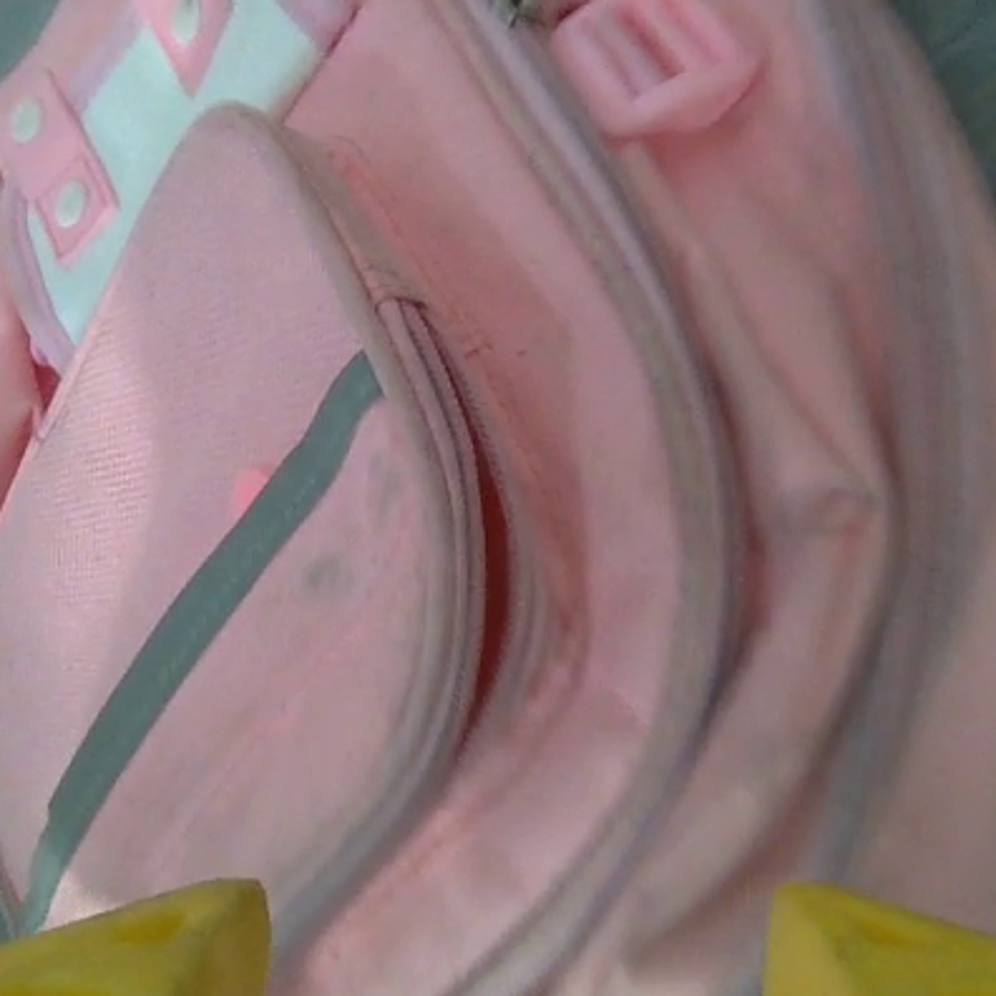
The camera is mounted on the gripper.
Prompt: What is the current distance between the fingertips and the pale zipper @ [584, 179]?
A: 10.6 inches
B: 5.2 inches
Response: B

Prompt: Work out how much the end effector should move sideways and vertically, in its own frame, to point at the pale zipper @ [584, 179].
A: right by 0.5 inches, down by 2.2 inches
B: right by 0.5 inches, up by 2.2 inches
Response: B

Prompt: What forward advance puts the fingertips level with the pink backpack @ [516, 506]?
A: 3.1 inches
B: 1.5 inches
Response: A

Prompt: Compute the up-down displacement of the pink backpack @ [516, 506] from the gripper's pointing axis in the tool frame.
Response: Up by 0.4 inches

